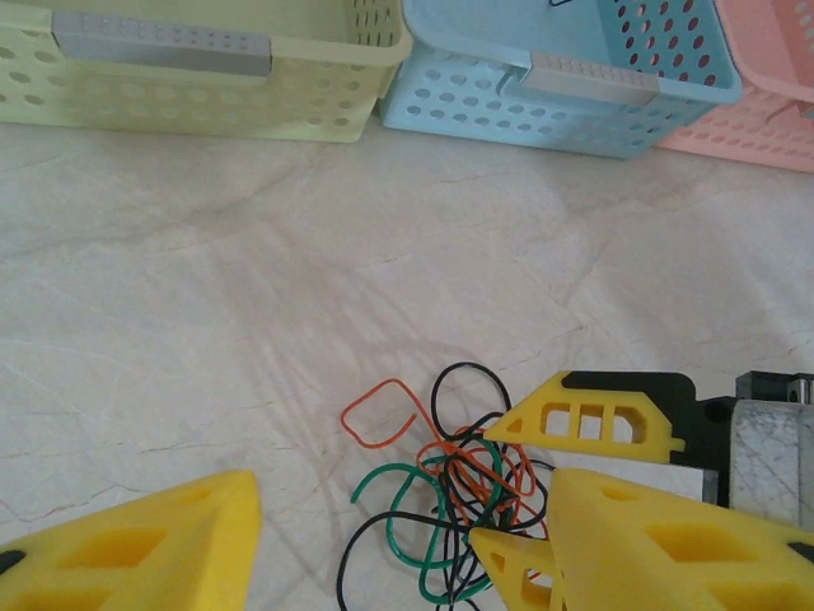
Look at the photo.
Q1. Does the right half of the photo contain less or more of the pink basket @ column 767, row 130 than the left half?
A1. more

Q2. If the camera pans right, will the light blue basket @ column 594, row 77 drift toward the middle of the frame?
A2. yes

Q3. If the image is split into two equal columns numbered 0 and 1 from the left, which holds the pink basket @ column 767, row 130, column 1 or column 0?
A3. column 1

